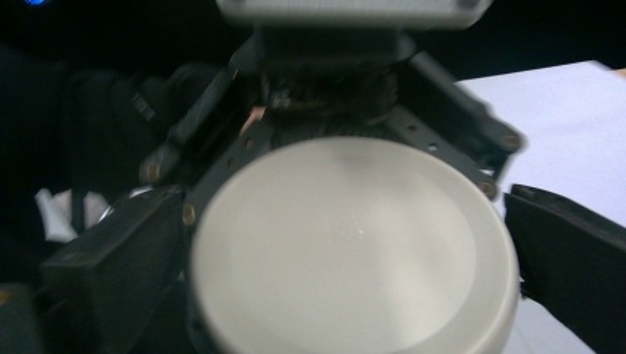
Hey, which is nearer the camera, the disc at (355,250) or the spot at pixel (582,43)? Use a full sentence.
Weighing the disc at (355,250) against the spot at pixel (582,43) for camera distance, the nearer is the disc at (355,250).
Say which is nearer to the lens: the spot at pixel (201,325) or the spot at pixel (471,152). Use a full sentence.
Of the two, the spot at pixel (201,325) and the spot at pixel (471,152), the one nearest the camera is the spot at pixel (201,325).
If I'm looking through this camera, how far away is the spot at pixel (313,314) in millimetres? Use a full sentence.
Relative to the camera, the spot at pixel (313,314) sits at a depth of 64 mm.
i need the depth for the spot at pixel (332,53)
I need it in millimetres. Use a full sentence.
Measured from the camera, the spot at pixel (332,53) is 92 mm away.
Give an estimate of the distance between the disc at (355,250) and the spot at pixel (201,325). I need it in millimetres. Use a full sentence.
Taking depth into account, the disc at (355,250) and the spot at pixel (201,325) are 36 mm apart.
